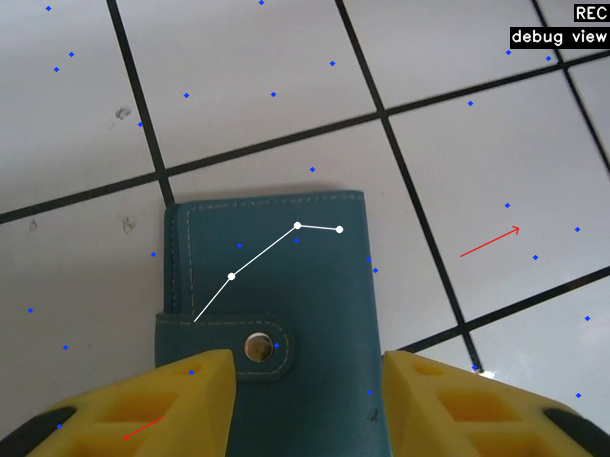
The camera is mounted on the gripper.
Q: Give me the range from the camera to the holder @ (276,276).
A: 14.2 cm
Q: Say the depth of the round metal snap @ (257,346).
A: 13.3 cm
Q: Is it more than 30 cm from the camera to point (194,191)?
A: no
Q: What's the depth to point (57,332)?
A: 14.0 cm
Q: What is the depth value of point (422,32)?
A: 17.9 cm
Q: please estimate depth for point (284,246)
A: 14.5 cm
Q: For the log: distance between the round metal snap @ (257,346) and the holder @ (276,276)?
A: 2.6 cm
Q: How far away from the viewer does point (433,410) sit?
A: 6.4 cm
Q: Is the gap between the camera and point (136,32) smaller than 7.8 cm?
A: no
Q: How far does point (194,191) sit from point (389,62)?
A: 10.7 cm
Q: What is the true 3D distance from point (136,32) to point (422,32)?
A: 13.1 cm
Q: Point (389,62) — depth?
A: 17.4 cm
